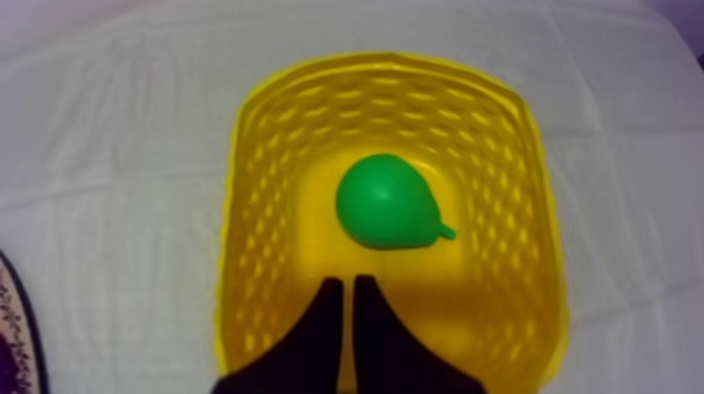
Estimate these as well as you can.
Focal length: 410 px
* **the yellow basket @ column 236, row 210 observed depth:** 8.1 in
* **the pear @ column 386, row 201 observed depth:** 9.8 in
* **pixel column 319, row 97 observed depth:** 10.3 in
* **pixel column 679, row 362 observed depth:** 10.8 in
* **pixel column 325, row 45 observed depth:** 14.7 in
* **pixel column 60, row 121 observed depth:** 12.8 in
